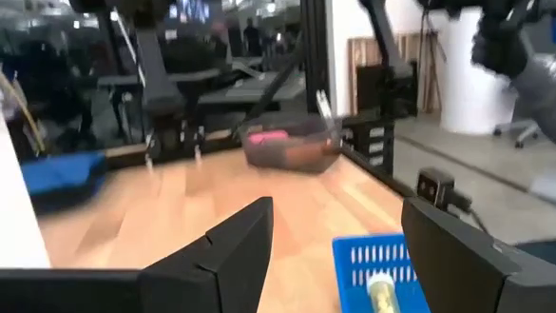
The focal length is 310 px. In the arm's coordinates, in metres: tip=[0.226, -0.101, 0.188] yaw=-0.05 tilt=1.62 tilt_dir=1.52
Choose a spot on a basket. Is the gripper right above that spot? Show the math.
Basket: pixel (379, 264)
Where the gripper would land: below the image
Error right in the image ≈ 0.066 m
Error up in the image ≈ 0.194 m
Image right, in the arm's axes = (cos(yaw), sin(yaw)) = (cos(-0.05), sin(-0.05)) = (0.999, -0.050)
Image up, in the arm's axes = (-sin(yaw), cos(yaw)) = (0.050, 0.999)
Move = error right × image right + error up × image up = 0.066 × (0.999, -0.050) + 0.194 × (0.050, 0.999) = (0.076, 0.191) m
New position = tip + move = (0.226, -0.101) + (0.076, 0.191) = (0.302, 0.090) m
Length of the move = √(0.076² + 0.191²) = 0.206 m
Lined up (within 0.02 m)? 0.206 ≥ 0.02, so no
